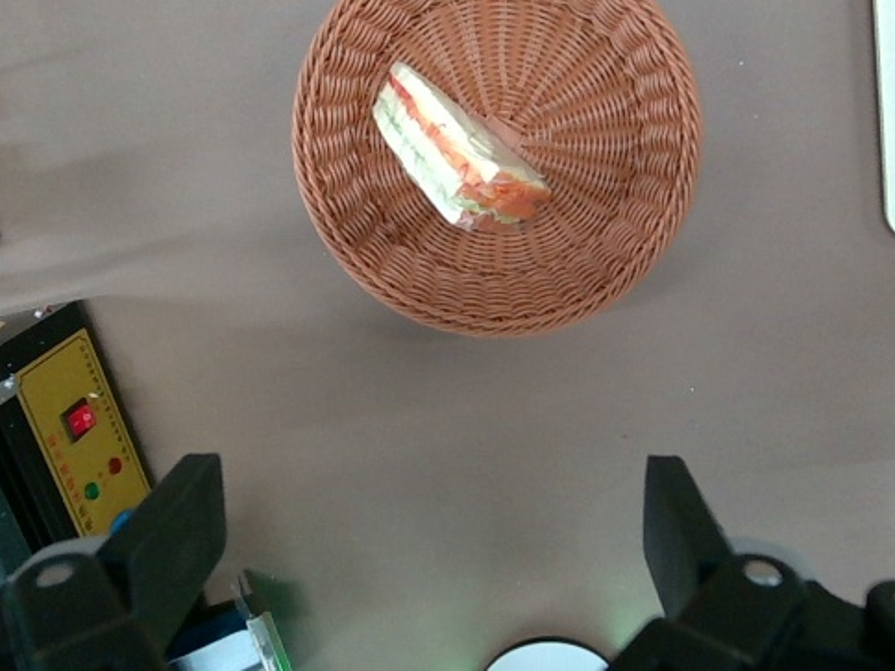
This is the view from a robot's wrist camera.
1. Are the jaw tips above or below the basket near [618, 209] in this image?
below
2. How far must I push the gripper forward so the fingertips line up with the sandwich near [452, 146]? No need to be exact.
0.32 meters
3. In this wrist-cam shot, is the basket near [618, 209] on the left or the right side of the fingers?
right
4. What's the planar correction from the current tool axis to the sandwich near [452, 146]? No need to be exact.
left: 0.01 meters and up: 0.06 meters
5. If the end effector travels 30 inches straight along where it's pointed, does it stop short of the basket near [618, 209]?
no
